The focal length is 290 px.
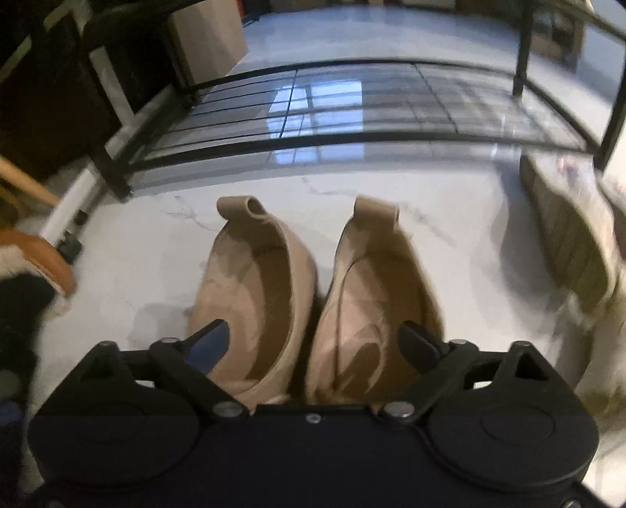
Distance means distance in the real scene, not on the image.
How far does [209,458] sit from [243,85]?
71.3 cm

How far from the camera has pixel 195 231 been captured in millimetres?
316

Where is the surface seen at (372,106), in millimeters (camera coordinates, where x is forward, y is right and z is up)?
(442, 96, 261)

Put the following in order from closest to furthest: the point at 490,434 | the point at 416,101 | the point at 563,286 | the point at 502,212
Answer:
the point at 490,434, the point at 563,286, the point at 502,212, the point at 416,101

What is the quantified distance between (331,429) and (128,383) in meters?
0.050

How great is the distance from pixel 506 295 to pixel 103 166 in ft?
1.721

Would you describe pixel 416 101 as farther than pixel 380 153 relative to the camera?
Yes

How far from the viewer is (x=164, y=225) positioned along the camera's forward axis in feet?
1.087

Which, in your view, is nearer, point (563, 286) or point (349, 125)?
point (563, 286)

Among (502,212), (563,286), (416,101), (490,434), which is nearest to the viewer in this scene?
(490,434)

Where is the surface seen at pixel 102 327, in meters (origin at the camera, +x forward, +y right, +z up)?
(0.254, -0.237, -0.076)

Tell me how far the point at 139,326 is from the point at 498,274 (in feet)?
1.160

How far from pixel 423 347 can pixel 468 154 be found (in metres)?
0.340

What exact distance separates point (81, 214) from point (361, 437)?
0.522 metres

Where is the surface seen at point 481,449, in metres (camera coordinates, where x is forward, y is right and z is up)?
(0.039, 0.031, -0.035)

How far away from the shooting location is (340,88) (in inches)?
19.80

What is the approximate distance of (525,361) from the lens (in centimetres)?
7.0

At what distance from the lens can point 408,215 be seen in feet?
0.947

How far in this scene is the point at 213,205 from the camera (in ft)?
1.109

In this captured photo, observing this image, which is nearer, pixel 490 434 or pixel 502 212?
pixel 490 434

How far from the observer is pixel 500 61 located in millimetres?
656

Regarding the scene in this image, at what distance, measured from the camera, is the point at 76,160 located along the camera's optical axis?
571 mm

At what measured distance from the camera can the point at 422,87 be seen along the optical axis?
484mm
